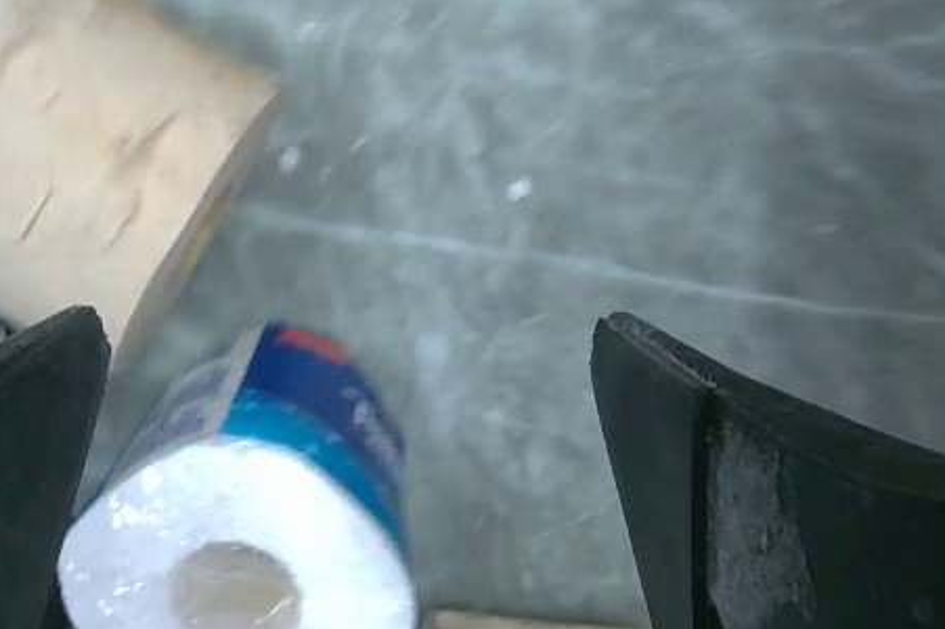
Suppose the camera were aimed squarely at the printed white roll at [242, 598]. Which way, left or right, should it pan to center the tan roll at [26, 141]?
Left.
Pick the item nearer the photo's right edge: the tan roll at [26, 141] or the printed white roll at [242, 598]?
The printed white roll.
